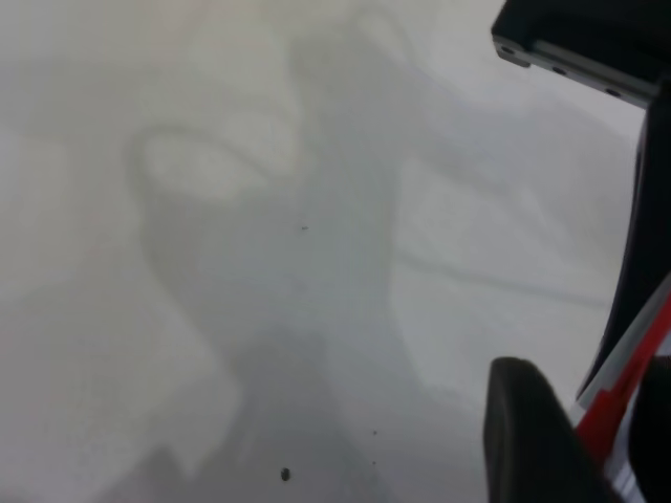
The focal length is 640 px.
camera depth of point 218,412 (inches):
9.8
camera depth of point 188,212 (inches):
10.8
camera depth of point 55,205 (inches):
9.6
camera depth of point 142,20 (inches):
11.7
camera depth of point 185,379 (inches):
9.7
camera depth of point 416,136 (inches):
14.5
